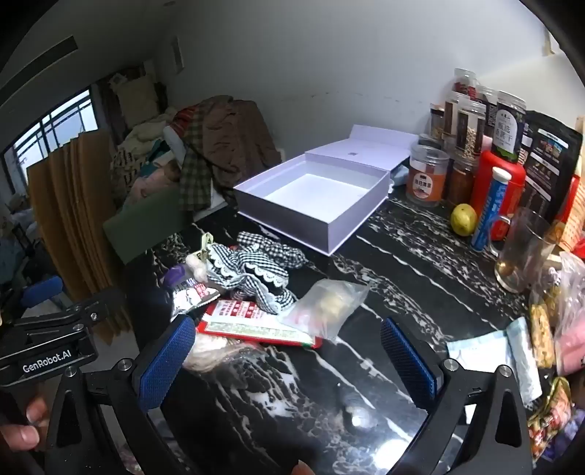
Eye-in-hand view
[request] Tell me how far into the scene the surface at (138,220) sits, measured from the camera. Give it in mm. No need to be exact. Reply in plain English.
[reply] The depth is 927 mm.
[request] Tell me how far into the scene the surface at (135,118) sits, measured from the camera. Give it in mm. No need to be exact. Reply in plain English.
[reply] The depth is 2018 mm.
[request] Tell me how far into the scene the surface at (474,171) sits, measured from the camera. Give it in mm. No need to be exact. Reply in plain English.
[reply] The depth is 301 mm.
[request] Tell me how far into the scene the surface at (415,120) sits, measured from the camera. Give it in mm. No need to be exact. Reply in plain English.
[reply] The depth is 488 mm.
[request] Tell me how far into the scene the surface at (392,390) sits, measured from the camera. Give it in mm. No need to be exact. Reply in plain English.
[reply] The depth is 173 mm.
